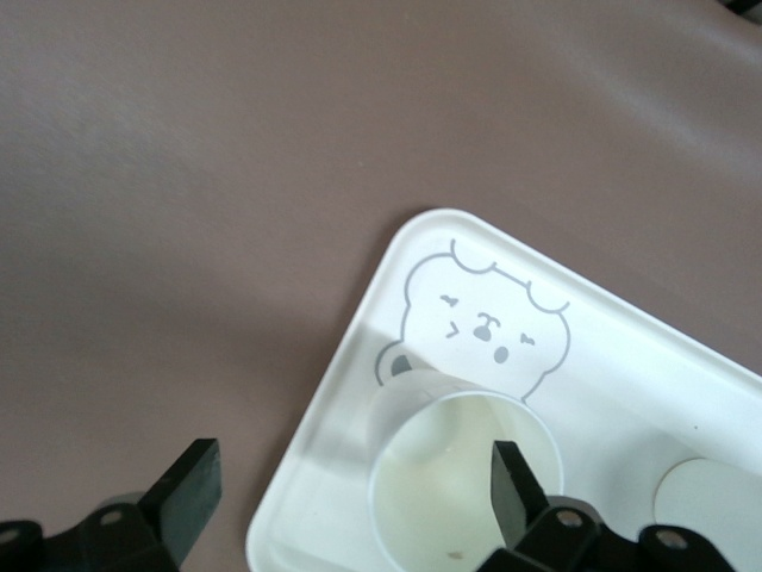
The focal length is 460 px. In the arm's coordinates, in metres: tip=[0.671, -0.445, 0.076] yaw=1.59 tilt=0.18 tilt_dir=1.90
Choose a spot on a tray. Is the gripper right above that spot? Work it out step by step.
Tray: pixel (634, 398)
Spot straight below the gripper: (340, 408)
Error right in the picture ≈ 0.170 m
Error up in the picture ≈ -0.007 m (measured in the arm's xy plane; from this camera angle, the point appears above the landing spot)
Picture right, in the arm's axes = (cos(yaw), sin(yaw)) = (cos(1.59), sin(1.59)) = (-0.019, 1.000)
Picture up, in the arm's axes = (-sin(yaw), cos(yaw)) = (-1.000, -0.019)
Move = error right × picture right + error up × picture up = 0.170 × (-0.019, 1.000) + (-0.007) × (-1.000, -0.019) = (0.004, 0.170) m
Target = tip + move = (0.671, -0.445) + (0.004, 0.170) = (0.675, -0.275) m
Length of the move = √(0.004² + 0.170²) = 0.170 m
Lined up (within 0.02 m)? 0.170 ≥ 0.02, so no
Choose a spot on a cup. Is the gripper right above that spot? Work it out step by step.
Cup: pixel (435, 423)
Spot straight below the gripper: (340, 408)
Error right in the picture ≈ 0.048 m
Error up in the picture ≈ -0.009 m
Picture right, in the arm's axes = (cos(yaw), sin(yaw)) = (cos(1.59), sin(1.59)) = (-0.019, 1.000)
Picture up, in the arm's axes = (-sin(yaw), cos(yaw)) = (-1.000, -0.019)
Move = error right × picture right + error up × picture up = 0.048 × (-0.019, 1.000) + (-0.009) × (-1.000, -0.019) = (0.008, 0.048) m
Target = tip + move = (0.671, -0.445) + (0.008, 0.048) = (0.679, -0.397) m
Length of the move = √(0.008² + 0.048²) = 0.049 m
Lined up (within 0.02 m)? 0.049 ≥ 0.02, so no
